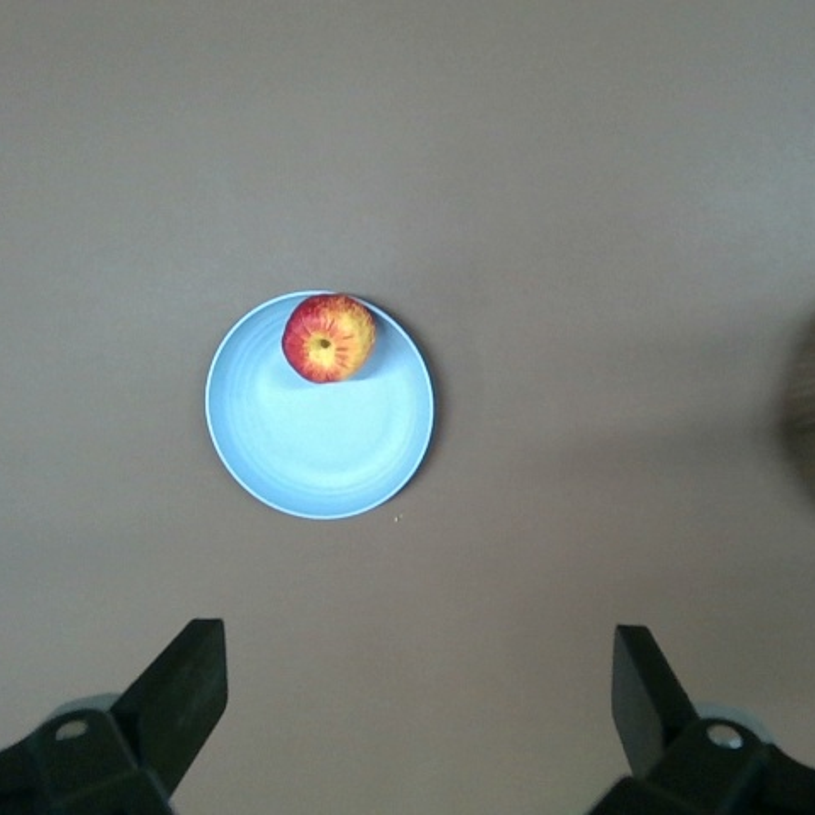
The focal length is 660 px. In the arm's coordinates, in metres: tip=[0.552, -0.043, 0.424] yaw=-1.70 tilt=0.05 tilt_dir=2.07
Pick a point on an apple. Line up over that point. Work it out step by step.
Apple: pixel (330, 331)
Going straight down, the gripper lands at: (471, 427)
Offset right in the image ~ -0.105 m
Offset up in the image ~ 0.086 m
Image right, in the arm's axes = (cos(yaw), sin(yaw)) = (cos(-1.70), sin(-1.70)) = (-0.129, -0.992)
Image up, in the arm's axes = (-sin(yaw), cos(yaw)) = (0.992, -0.129)
Move = offset right * image right + offset up * image up = -0.105 * (-0.129, -0.992) + 0.086 * (0.992, -0.129) = (0.099, 0.093) m
Goal = tip + move = (0.552, -0.043) + (0.099, 0.093) = (0.651, 0.050) m
Distance to move = sqrt(0.099**2 + 0.093**2) = 0.136 m
Already lined up (within 0.02 m)? 0.136 >= 0.02, so no
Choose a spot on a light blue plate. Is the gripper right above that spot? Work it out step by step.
Light blue plate: pixel (318, 450)
Going straight down, the gripper lands at: (471, 427)
Offset right in the image ~ -0.138 m
Offset up in the image ~ -0.019 m
Image right, in the arm's axes = (cos(yaw), sin(yaw)) = (cos(-1.70), sin(-1.70)) = (-0.129, -0.992)
Image up, in the arm's axes = (-sin(yaw), cos(yaw)) = (0.992, -0.129)
Move = offset right * image right + offset up * image up = -0.138 * (-0.129, -0.992) + (-0.019) * (0.992, -0.129) = (-0.001, 0.139) m
Goal = tip + move = (0.552, -0.043) + (-0.001, 0.139) = (0.551, 0.096) m
Distance to move = sqrt((-0.001)**2 + 0.139**2) = 0.139 m
Lined up (within 0.02 m)? 0.139 >= 0.02, so no
